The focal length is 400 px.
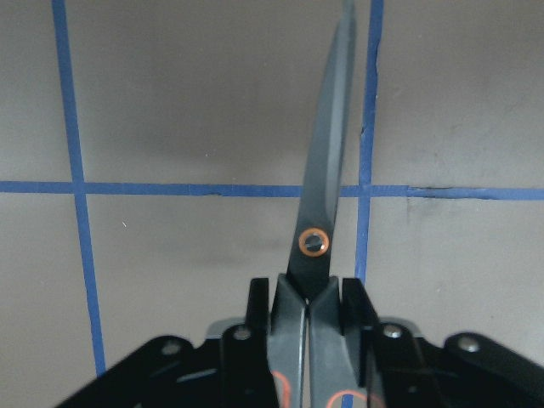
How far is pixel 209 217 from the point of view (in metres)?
0.339

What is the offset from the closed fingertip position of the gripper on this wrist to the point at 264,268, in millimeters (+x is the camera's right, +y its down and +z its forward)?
(-24, 19, 192)

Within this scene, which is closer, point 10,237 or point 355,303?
point 355,303

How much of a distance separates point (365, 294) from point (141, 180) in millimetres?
245

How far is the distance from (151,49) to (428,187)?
249mm

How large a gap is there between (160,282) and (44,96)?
179 mm

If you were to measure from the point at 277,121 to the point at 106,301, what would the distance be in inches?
8.72

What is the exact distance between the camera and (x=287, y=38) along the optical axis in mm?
303

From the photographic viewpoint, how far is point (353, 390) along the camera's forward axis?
0.445ft

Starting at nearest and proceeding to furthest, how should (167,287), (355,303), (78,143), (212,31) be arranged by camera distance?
(355,303)
(212,31)
(78,143)
(167,287)

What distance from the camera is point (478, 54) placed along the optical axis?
308 mm

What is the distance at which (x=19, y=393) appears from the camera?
0.384 m

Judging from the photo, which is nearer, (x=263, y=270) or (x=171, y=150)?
(x=171, y=150)

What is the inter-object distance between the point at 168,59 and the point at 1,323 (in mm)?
286

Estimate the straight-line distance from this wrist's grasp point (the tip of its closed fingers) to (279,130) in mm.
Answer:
189

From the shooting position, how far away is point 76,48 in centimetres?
30.4

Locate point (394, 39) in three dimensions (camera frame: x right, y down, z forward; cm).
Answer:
(8.9, -12.5, 30.4)

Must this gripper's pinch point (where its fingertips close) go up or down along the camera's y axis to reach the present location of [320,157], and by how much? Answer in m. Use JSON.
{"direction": "up", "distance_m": 0.054}

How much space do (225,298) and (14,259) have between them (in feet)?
0.620

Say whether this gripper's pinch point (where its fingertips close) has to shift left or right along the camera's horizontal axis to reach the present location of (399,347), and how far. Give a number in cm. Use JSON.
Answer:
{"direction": "right", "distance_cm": 2.0}

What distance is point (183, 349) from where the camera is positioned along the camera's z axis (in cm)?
10.7

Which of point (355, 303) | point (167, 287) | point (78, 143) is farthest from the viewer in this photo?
point (167, 287)

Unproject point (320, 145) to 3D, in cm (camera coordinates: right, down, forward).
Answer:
(1.5, -2.0, 13.8)

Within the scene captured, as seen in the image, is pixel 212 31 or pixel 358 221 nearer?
pixel 212 31

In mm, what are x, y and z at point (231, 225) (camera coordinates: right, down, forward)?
(-40, 20, 341)

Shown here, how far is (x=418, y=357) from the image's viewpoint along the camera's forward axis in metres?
0.097

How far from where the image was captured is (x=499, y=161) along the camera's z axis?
1.080ft
